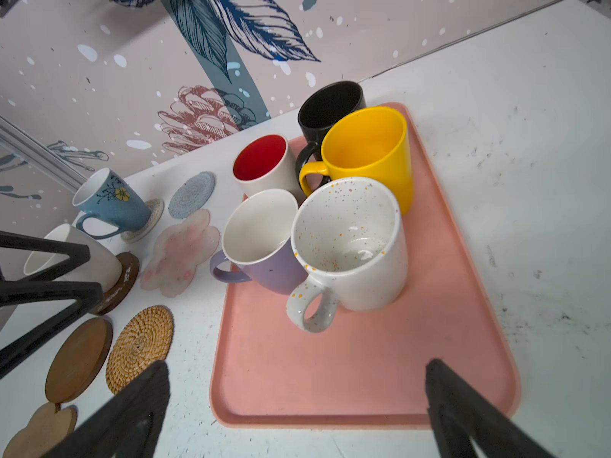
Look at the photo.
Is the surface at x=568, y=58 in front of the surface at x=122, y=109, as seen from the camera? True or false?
True
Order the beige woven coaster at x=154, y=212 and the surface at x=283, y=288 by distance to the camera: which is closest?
The surface at x=283, y=288
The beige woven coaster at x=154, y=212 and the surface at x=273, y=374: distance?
42 centimeters
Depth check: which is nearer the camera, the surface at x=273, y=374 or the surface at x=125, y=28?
The surface at x=273, y=374
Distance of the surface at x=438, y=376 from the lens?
9 centimeters
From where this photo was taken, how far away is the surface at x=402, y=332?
24 centimeters
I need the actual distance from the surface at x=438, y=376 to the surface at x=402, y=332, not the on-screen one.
16 centimeters
